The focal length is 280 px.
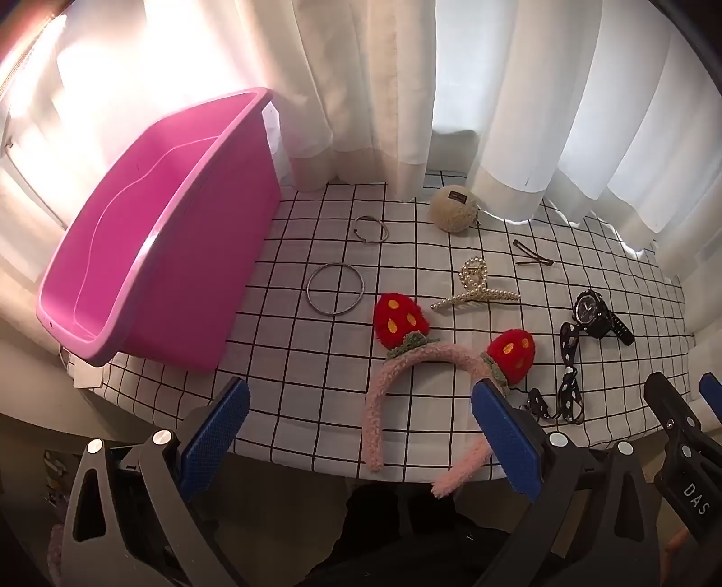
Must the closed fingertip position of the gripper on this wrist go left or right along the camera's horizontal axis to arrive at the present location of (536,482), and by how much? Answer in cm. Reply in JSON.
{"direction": "right", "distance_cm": 5.0}

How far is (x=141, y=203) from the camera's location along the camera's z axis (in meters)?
0.321

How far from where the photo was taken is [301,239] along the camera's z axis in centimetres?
38.2

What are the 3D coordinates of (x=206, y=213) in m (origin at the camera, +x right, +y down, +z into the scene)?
(-0.146, -0.083, 0.226)

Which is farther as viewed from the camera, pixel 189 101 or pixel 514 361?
pixel 189 101

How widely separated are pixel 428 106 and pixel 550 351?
33.3 centimetres

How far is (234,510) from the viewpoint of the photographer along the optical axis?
77.1 centimetres

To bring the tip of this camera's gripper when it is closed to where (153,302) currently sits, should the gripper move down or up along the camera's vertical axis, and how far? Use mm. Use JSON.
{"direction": "up", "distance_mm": 34}

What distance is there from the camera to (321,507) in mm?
787

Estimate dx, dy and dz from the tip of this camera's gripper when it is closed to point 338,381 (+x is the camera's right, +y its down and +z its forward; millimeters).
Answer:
(-24, 54, 167)

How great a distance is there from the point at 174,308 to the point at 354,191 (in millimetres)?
316

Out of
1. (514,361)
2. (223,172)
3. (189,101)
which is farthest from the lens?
(189,101)

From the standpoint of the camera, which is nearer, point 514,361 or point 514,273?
point 514,361

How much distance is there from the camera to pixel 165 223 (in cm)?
16.4

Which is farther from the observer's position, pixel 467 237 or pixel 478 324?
pixel 467 237

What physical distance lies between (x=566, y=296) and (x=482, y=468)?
0.856 ft

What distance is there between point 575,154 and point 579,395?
1.150ft

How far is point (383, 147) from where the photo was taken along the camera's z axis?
34.3 centimetres

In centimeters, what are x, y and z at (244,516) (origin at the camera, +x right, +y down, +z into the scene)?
(-44.7, 82.8, 76.1)

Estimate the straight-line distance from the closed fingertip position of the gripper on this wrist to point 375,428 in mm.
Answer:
146

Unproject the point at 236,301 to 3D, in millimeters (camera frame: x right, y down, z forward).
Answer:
(-159, 1, 333)

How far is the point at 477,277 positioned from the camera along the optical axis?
308 mm

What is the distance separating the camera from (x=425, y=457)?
0.832ft

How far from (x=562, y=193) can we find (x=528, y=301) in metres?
0.223

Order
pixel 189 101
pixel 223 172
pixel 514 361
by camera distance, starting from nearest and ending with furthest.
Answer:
pixel 223 172 < pixel 514 361 < pixel 189 101

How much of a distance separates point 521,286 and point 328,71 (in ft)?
1.209

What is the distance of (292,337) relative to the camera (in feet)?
1.059
